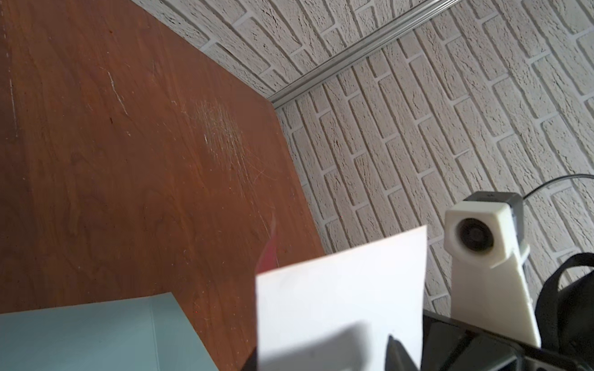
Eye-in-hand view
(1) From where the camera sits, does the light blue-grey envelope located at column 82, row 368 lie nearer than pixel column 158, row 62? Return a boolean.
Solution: True
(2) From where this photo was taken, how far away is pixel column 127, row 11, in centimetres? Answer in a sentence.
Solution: In camera coordinates, pixel column 127, row 11 has a depth of 46 cm.
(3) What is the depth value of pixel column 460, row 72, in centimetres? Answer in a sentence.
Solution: Pixel column 460, row 72 is at a depth of 71 cm.
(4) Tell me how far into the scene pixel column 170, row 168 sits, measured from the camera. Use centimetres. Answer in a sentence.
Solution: The z-distance from the camera to pixel column 170, row 168 is 41 cm.
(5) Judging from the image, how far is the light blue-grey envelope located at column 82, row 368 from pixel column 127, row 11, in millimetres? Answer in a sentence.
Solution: Measured point to point, the light blue-grey envelope located at column 82, row 368 and pixel column 127, row 11 are 431 mm apart.
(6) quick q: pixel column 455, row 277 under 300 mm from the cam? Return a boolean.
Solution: True
